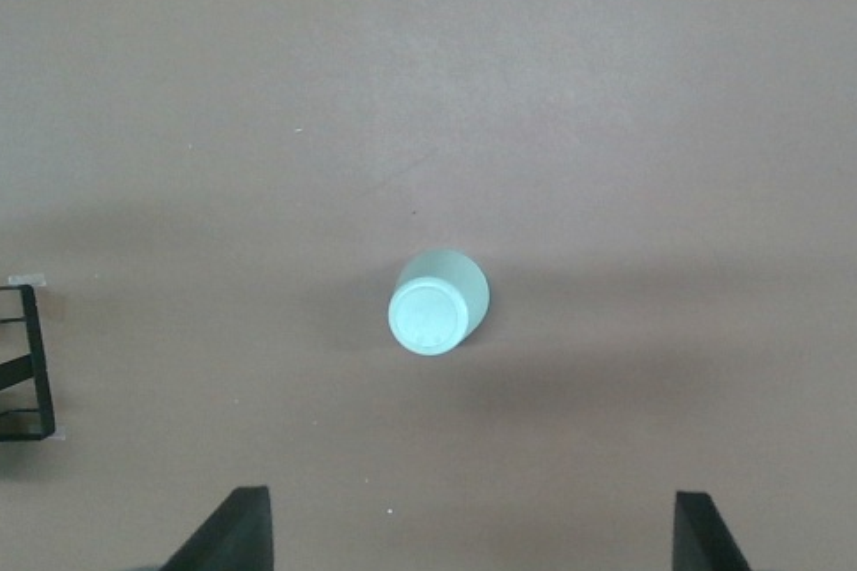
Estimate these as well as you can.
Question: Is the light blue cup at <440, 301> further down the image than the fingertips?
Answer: No.

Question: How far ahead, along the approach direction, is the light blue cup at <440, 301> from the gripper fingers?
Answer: Roughly 30.9cm.

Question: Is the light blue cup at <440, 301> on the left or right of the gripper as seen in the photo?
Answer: Going by the photo, left.

